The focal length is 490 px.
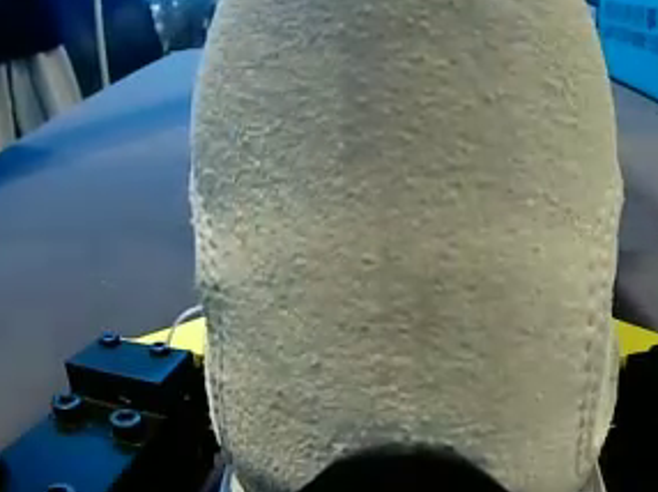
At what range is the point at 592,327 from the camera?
6.5cm

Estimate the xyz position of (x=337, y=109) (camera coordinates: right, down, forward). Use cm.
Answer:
(0.1, -1.9, 6.6)

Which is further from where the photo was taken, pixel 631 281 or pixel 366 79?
pixel 631 281

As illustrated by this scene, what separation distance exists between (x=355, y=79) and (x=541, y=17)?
0.099ft

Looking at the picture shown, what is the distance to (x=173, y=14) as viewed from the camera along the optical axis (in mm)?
1936

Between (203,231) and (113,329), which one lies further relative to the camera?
(113,329)

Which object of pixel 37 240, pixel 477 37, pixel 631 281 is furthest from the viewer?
pixel 37 240

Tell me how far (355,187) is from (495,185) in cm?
1.9

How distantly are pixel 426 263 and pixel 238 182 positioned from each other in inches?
1.21

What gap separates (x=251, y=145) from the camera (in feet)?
0.235

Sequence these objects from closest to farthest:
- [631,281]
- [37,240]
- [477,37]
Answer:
[477,37], [631,281], [37,240]

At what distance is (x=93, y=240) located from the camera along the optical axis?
0.242m

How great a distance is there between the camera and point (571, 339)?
64mm

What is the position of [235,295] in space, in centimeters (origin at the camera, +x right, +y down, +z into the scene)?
(-1.4, 0.8, 7.4)

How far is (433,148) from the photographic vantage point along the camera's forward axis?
6.4 centimetres

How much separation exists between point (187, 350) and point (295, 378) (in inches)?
1.35

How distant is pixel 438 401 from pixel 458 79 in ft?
0.147

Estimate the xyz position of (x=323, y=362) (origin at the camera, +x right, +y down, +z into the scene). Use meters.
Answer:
(-0.001, 0.017, 0.068)

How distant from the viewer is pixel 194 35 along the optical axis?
6.594ft

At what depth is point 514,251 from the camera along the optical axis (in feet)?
0.208

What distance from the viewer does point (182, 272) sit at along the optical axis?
214 mm
